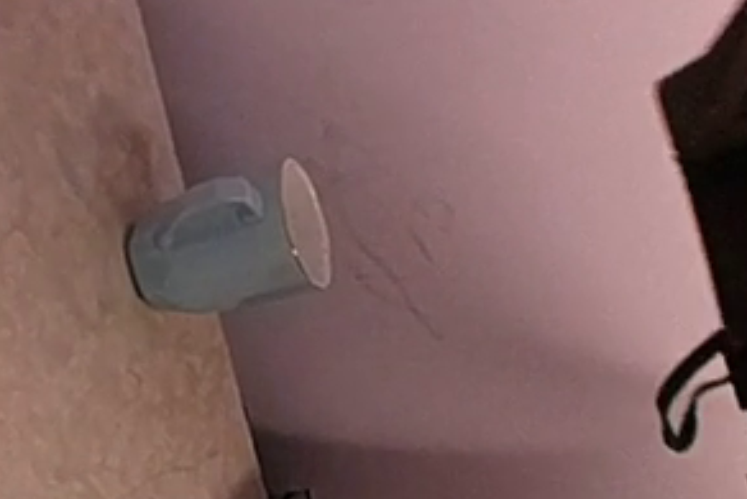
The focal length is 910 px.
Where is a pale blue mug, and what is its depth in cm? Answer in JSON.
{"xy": [234, 244], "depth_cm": 52.2}
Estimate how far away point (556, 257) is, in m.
0.683
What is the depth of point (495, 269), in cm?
70.0
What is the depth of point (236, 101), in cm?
74.1
